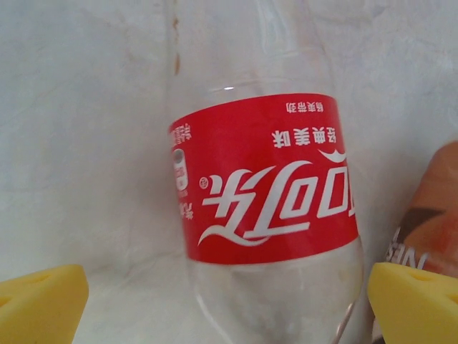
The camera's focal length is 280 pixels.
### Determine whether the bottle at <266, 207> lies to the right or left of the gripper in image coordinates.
right

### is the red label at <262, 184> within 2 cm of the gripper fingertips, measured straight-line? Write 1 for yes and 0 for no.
0

